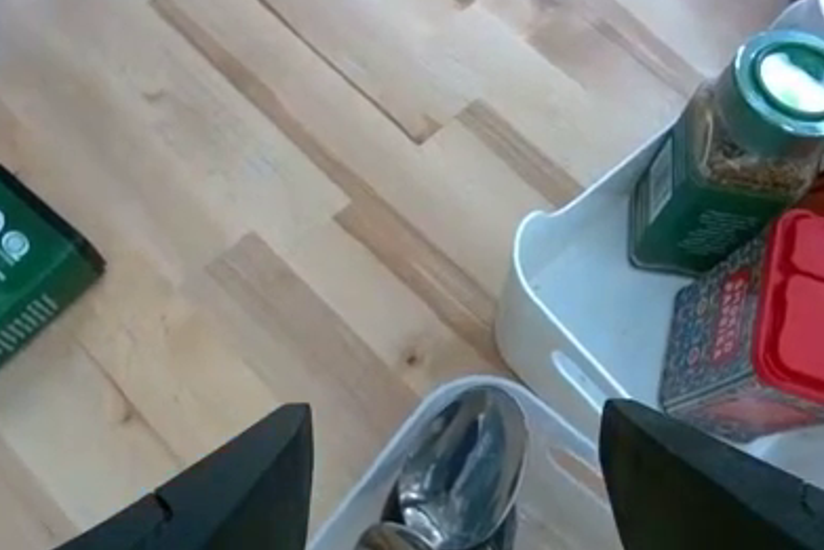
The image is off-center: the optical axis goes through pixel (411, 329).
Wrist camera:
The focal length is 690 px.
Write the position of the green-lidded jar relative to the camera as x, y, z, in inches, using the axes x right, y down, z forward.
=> (4.5, -2.1, 9.4)
